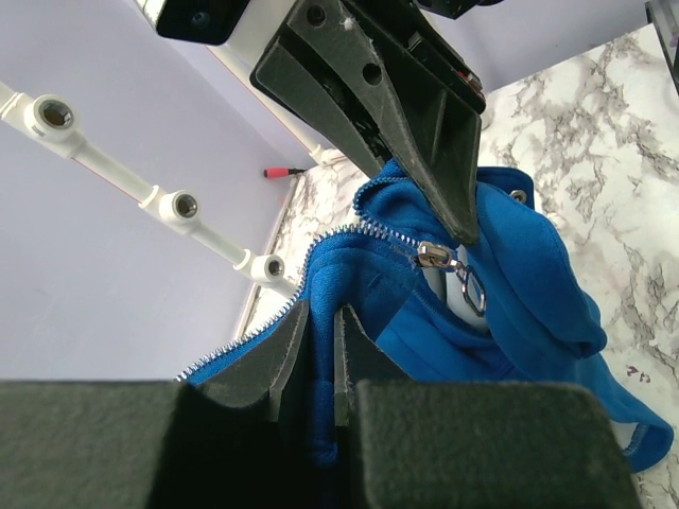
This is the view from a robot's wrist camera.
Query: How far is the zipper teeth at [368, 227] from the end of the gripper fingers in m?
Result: 0.035 m
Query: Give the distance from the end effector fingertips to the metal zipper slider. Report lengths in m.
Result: 0.048 m
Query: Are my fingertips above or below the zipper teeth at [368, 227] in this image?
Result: below
